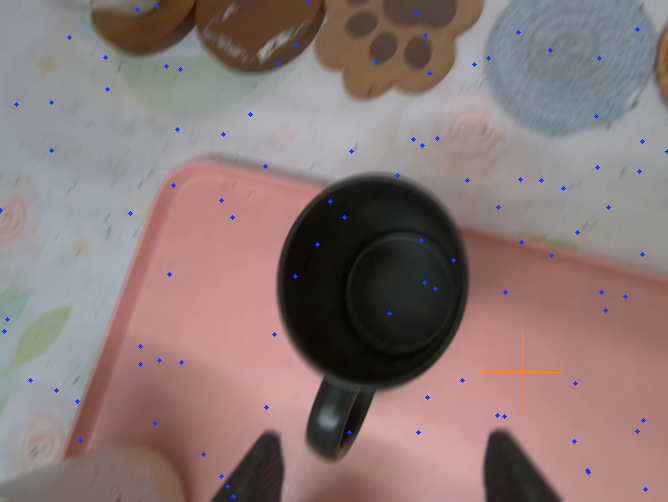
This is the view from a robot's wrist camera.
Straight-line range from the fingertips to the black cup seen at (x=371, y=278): 0.160 meters.
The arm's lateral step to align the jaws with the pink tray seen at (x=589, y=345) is 0.122 meters right.
